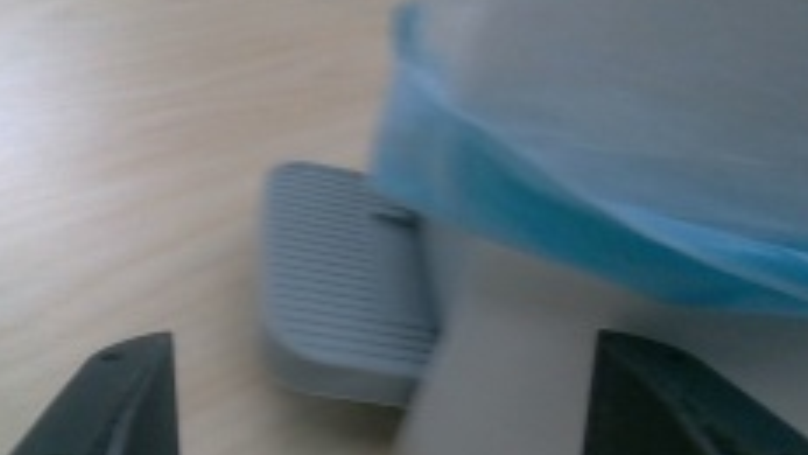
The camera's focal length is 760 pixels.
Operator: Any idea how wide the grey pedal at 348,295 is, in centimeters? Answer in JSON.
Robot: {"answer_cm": 3.9}
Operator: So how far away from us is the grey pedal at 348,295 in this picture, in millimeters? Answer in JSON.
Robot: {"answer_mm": 176}
